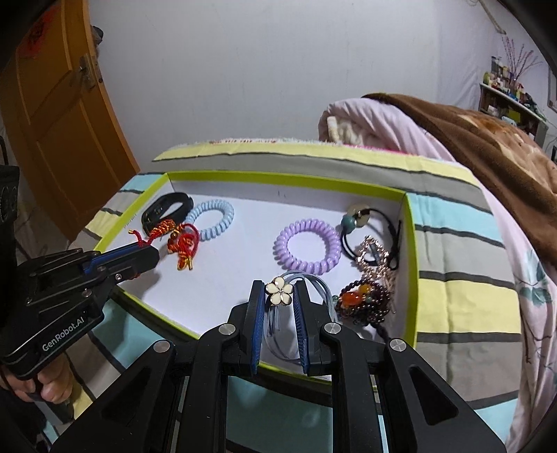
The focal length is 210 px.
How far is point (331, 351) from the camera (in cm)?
6.7
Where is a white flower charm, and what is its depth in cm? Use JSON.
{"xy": [279, 291], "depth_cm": 11.4}
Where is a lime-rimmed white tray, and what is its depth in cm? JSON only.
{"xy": [411, 244], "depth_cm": 12.6}
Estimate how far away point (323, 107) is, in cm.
108.0
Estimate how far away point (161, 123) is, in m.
0.977
